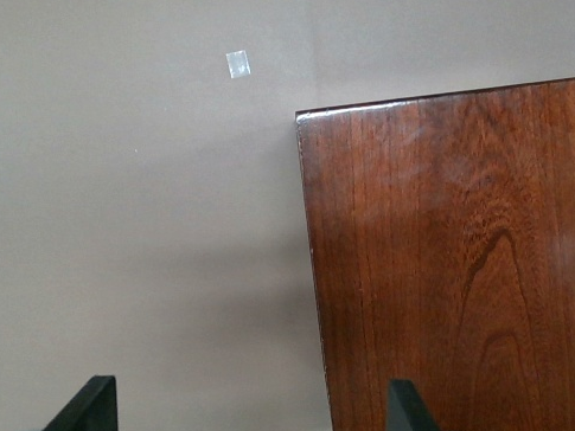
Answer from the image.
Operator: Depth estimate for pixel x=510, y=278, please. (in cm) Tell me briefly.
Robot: Relative to the camera, pixel x=510, y=278 sits at a depth of 38.2 centimeters.
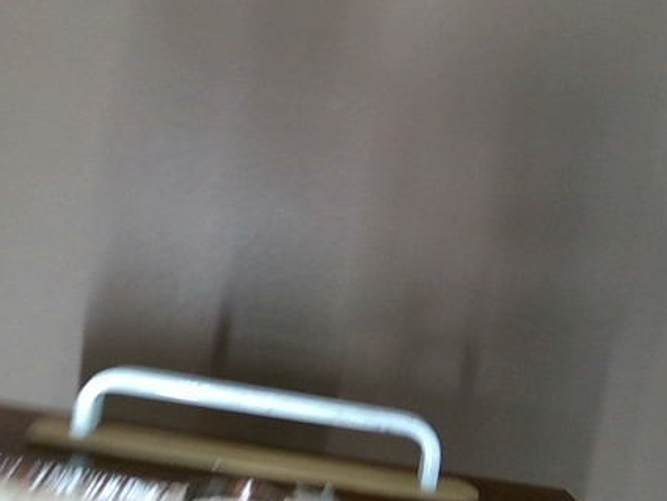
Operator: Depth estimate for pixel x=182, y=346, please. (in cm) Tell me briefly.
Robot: Relative to the camera, pixel x=182, y=346 sits at a depth of 41.2 centimeters.
